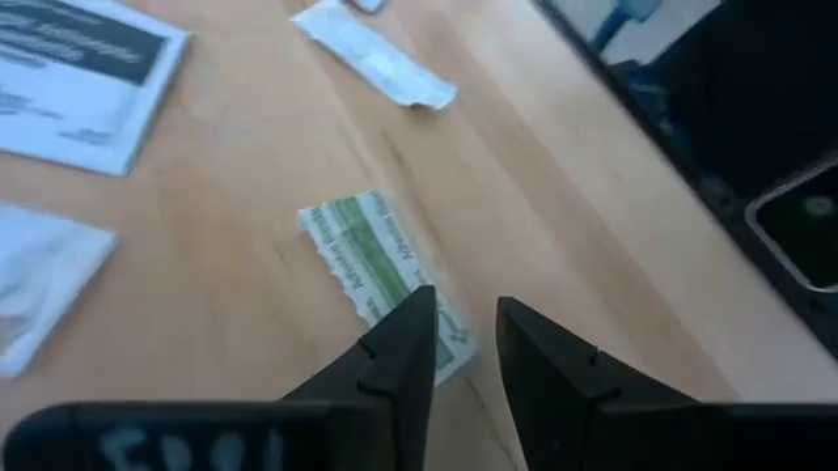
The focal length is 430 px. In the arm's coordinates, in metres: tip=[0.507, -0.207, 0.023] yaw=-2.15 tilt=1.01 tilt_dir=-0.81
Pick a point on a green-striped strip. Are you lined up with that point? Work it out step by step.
Green-striped strip: at (381, 267)
Spot straight below the gripper: (455, 319)
Error right in the image ≈ -0.022 m
Error up in the image ≈ 0.011 m
Image right, in the arm's axes = (cos(yaw), sin(yaw)) = (cos(-2.15), sin(-2.15)) = (-0.547, -0.837)
Image up, in the arm's axes = (-sin(yaw), cos(yaw)) = (0.837, -0.547)
Move = error right × image right + error up × image up = -0.022 × (-0.547, -0.837) + 0.011 × (0.837, -0.547) = (0.021, 0.012) m
New position = tip + move = (0.507, -0.207) + (0.021, 0.012) = (0.528, -0.195) m
Distance to move = √(0.021² + 0.012²) = 0.024 m
Lined up (within 0.02 m)? 0.024 ≥ 0.02, so no
